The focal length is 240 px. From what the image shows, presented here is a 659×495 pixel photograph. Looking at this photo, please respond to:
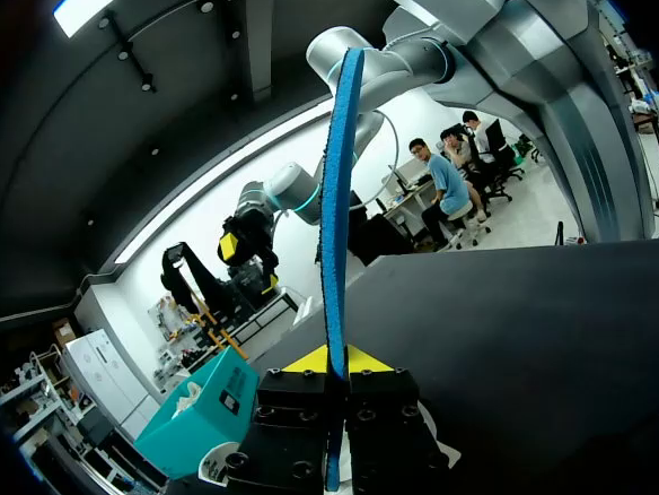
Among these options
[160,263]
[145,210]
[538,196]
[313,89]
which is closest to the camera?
[538,196]

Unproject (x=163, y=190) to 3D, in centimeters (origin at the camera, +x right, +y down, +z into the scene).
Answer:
(-225.7, -78.6, 259.4)

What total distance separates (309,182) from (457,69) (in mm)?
477

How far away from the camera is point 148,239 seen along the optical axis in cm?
279.2

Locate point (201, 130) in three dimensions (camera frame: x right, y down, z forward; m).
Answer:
(-1.797, -1.637, 2.696)

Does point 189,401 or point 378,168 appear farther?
point 378,168

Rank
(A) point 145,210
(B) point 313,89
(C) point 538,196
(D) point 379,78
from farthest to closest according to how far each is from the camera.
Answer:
(B) point 313,89 > (A) point 145,210 > (C) point 538,196 > (D) point 379,78

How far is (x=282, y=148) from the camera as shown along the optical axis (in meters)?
3.307

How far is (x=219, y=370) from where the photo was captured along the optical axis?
0.498 metres

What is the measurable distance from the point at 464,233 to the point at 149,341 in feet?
14.930

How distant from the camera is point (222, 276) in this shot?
2.977 m

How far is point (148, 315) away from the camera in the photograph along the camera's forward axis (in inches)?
106.56

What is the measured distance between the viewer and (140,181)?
8.100 ft

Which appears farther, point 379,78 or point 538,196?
point 538,196

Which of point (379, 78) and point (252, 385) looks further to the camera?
point (252, 385)

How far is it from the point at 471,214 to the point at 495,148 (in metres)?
1.304

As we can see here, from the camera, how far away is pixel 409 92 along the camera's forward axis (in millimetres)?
3793

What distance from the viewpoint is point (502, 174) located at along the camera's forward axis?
2.845 meters

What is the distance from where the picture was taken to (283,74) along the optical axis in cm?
285.8

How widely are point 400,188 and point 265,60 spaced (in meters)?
2.571

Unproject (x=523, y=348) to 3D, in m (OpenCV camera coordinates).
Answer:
(0.222, 0.115, 0.188)

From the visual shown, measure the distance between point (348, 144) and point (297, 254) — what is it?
10.263ft

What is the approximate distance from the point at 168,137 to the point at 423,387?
357.7cm
